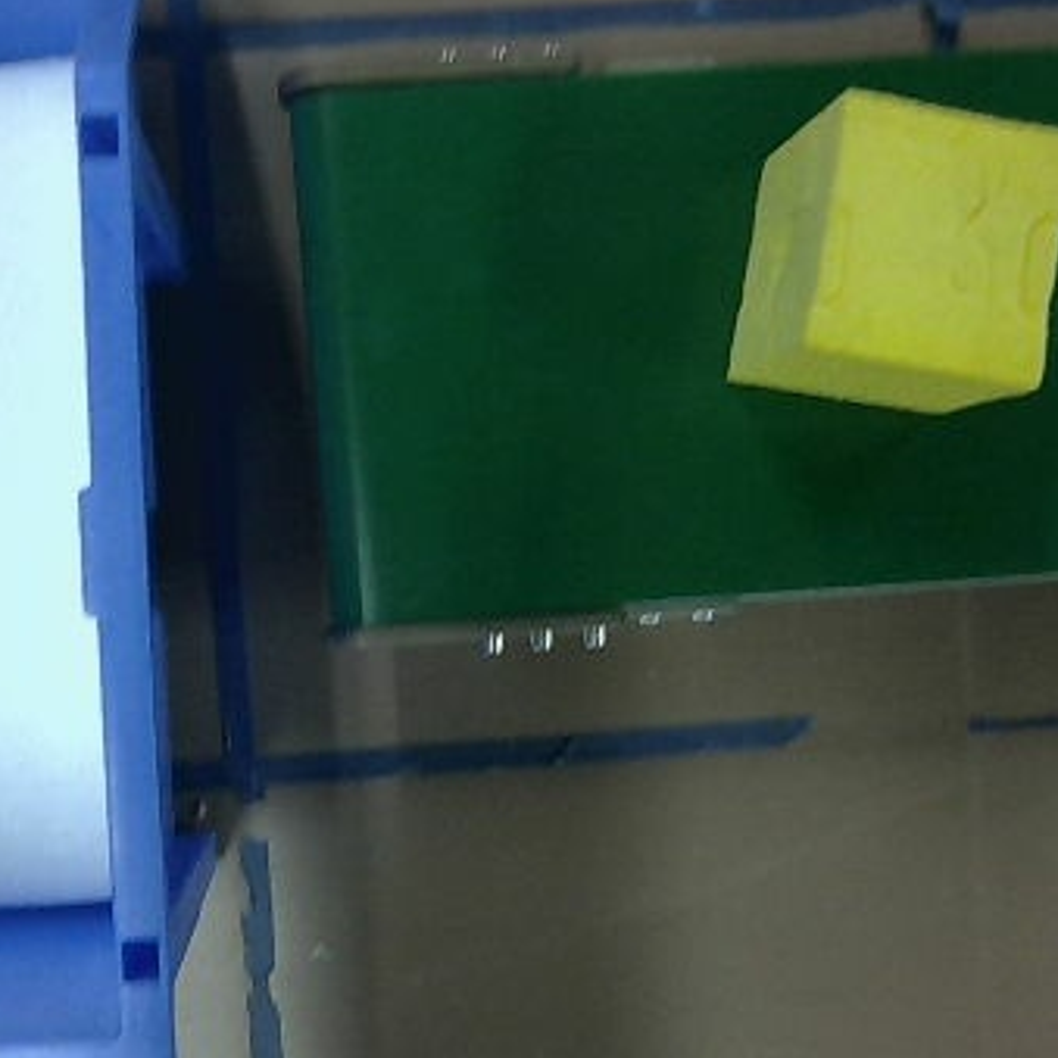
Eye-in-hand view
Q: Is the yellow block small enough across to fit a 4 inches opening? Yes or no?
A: yes
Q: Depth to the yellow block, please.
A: 13.8 inches
